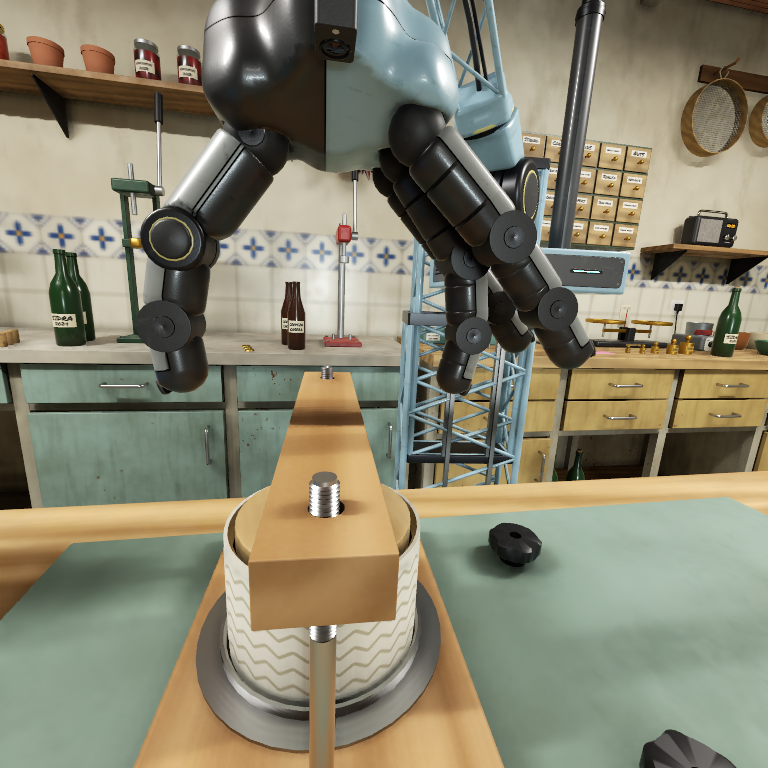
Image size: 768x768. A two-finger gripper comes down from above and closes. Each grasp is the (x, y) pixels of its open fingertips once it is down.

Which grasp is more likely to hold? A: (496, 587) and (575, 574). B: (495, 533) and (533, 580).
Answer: B

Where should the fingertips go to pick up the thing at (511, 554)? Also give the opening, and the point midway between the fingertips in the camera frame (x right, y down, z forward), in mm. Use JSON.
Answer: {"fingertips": [[475, 544], [551, 565]], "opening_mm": 68, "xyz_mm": [120, 160, 367]}

